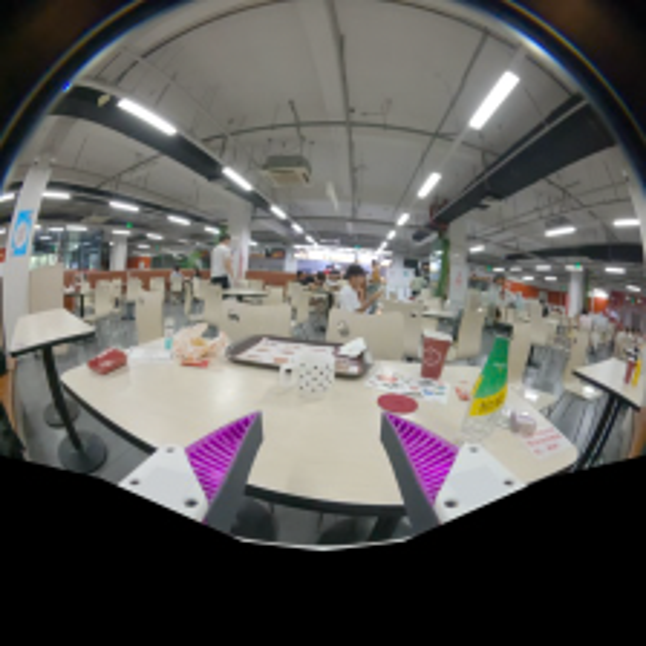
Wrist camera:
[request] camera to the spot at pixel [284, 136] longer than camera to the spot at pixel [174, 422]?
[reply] yes
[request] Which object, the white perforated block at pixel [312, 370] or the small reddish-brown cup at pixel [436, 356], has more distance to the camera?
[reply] the small reddish-brown cup
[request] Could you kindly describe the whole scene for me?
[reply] This is a wide fisheye view of a spacious indoor eating area with many pale tables and chairs, and a few people in the background. Rows of bright strip lights hang from a ceiling with exposed pipes. In the foreground, various items are spread over a pale table, with a gripper's fingers reaching in from below.
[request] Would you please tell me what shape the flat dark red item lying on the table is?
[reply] It is round, like a disc.
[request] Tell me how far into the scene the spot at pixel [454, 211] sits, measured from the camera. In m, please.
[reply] 4.79 meters
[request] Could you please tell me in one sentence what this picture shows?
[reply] It shows a gripper with two purple-ribbed fingers in front of a pale table holding a tray, cups and other items in a large dining hall.
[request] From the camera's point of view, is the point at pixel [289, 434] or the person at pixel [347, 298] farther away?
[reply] the person
